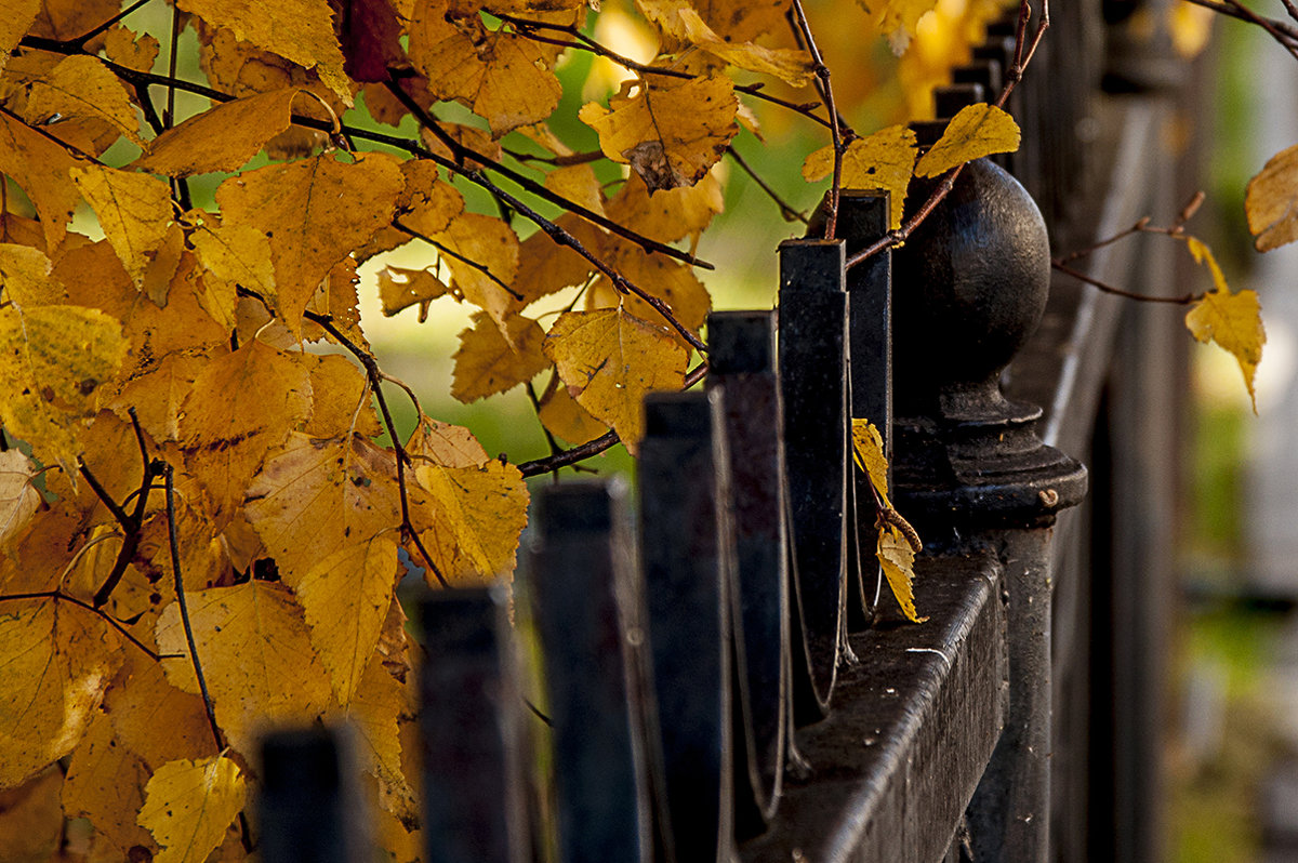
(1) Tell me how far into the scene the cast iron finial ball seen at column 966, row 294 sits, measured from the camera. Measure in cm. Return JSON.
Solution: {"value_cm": 71.7}
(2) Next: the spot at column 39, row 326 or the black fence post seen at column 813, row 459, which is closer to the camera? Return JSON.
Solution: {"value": "spot at column 39, row 326"}
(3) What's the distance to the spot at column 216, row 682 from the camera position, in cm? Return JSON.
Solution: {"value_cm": 53.4}
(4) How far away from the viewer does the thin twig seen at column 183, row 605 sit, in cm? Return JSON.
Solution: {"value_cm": 52.5}
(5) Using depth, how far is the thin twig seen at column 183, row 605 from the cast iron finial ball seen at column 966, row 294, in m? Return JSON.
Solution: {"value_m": 0.323}
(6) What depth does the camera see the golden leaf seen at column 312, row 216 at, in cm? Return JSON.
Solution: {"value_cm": 53.5}
